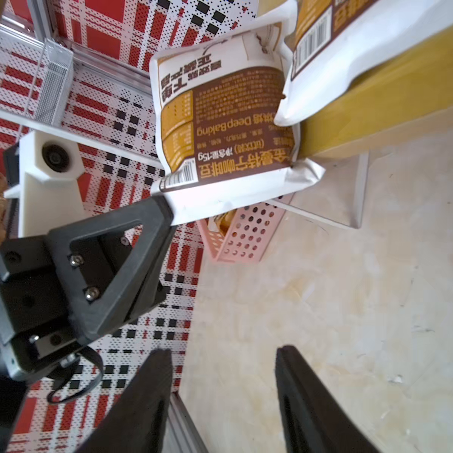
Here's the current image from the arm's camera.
Query: Is the arm lined up on the bag @ [226, 154], give or take 1.6 in? Answer yes or no.
Result: No
